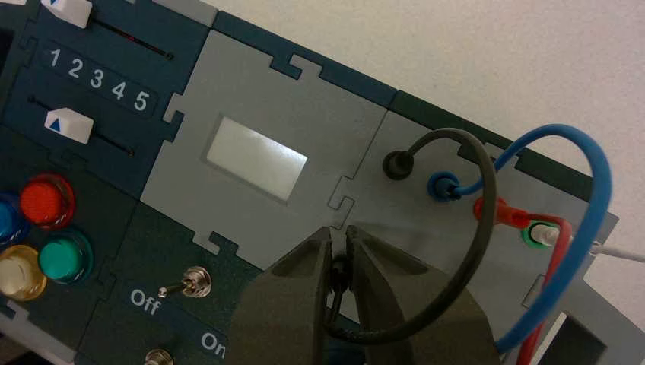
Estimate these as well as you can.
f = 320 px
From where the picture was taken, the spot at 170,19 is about 16 cm away.
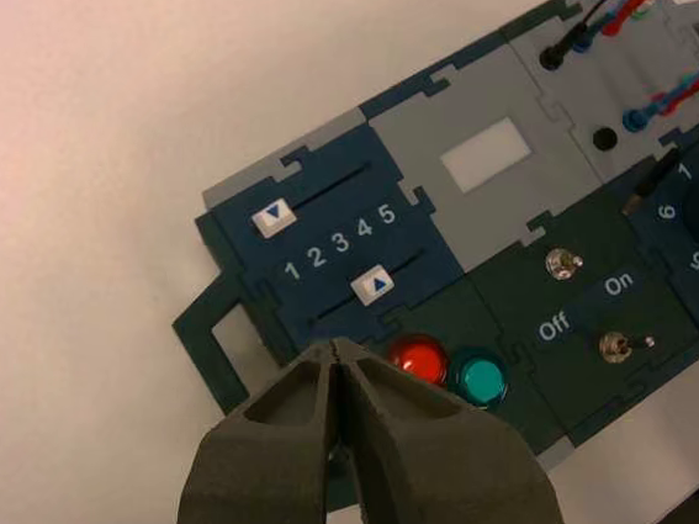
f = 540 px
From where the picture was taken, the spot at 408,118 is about 30 cm away.
